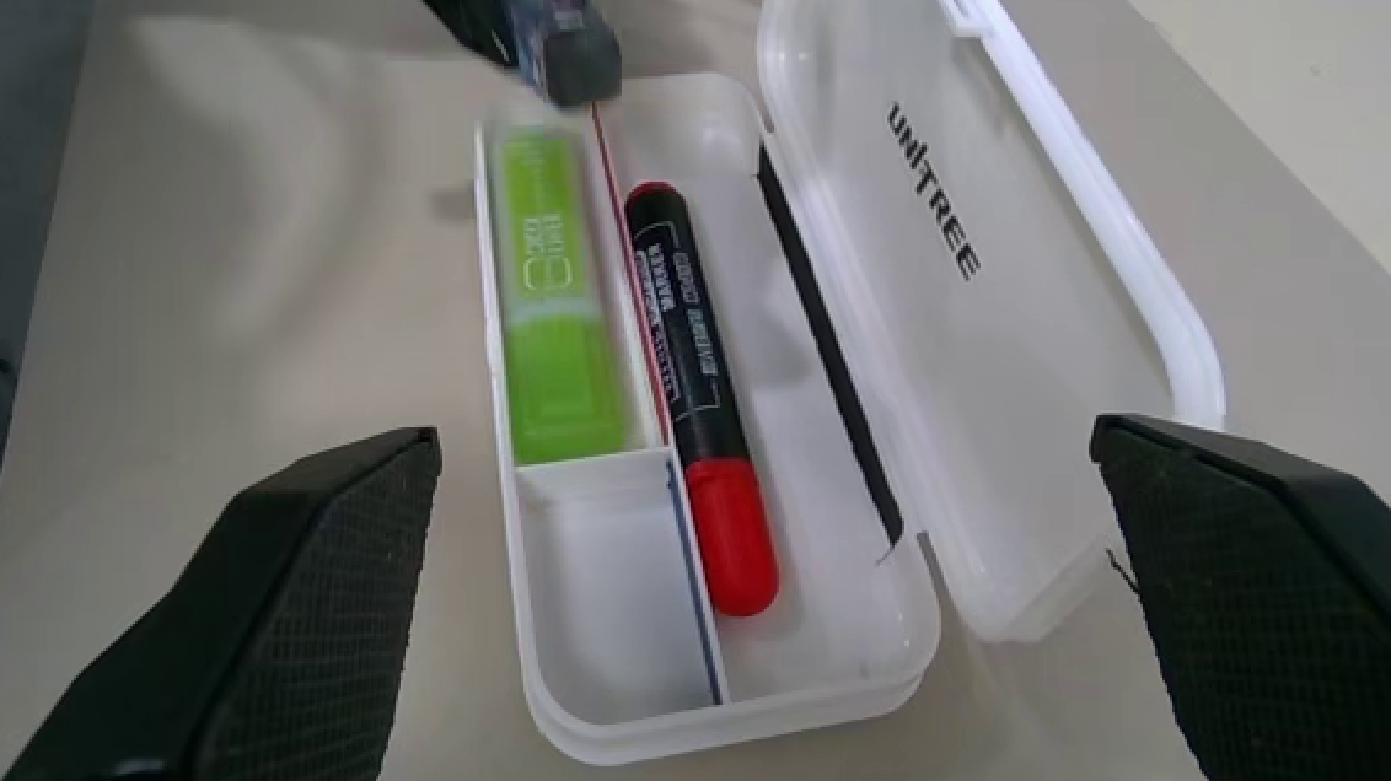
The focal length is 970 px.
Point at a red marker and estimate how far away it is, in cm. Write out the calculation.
Position in the image: (686, 345)
Edges: (667, 406), (732, 391)
Apparent span = sqrt((732 - 667)^2 + (406 - 391)^2) = 67 px
True span: about 1.5 cm
Distance = focal length * true span / apparent span = 970 * 1.5 / 67 = 21.7 cm
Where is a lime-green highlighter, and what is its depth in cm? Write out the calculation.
Position in the image: (566, 399)
Edges: (500, 298), (598, 286)
Apparent span = sqrt((598 - 500)^2 + (298 - 286)^2) = 99 px
True span: about 2.5 cm
Distance = focal length * true span / apparent span = 970 * 2.5 / 99 = 24.5 cm
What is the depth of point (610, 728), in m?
0.18
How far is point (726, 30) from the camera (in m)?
0.34
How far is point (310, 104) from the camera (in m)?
0.30
